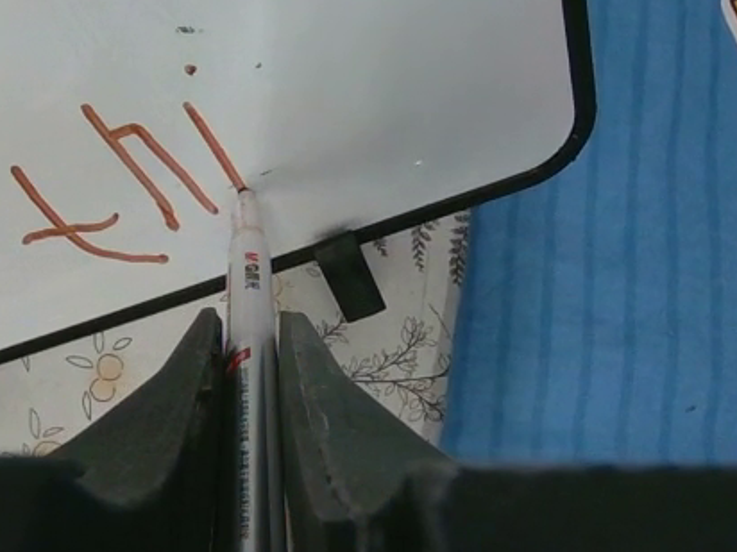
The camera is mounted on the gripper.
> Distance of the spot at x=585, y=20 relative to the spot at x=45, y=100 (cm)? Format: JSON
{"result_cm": 13.3}
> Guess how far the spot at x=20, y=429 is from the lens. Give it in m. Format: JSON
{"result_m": 0.256}
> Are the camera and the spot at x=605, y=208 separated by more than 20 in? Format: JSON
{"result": false}
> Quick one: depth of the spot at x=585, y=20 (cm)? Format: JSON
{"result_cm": 19.4}
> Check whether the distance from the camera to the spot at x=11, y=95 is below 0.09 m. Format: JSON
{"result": false}
